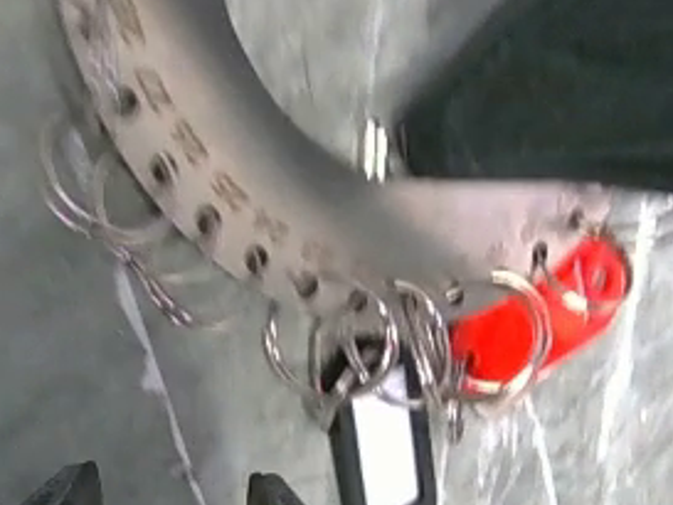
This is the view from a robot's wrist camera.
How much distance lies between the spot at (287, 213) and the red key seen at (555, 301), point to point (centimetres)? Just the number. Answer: 6.9
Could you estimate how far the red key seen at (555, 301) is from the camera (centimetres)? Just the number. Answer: 20.9
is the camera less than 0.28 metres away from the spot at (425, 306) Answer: yes
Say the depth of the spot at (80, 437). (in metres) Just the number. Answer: 0.152
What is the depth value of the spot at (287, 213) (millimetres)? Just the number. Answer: 171
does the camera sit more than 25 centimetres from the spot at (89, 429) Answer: no
